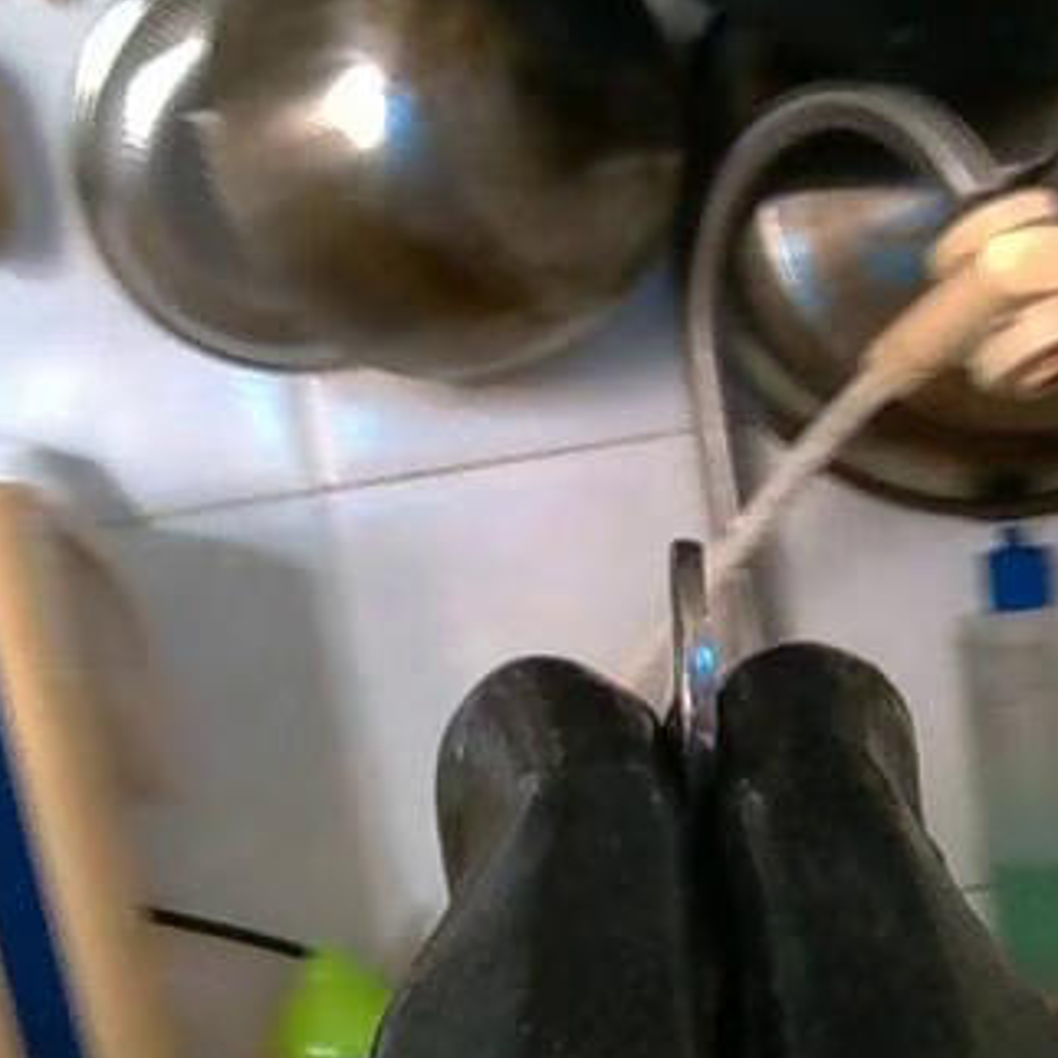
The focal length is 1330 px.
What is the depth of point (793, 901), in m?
0.071
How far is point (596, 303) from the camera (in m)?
0.484
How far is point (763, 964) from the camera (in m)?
0.068
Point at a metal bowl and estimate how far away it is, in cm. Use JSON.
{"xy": [441, 129], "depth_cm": 41.5}
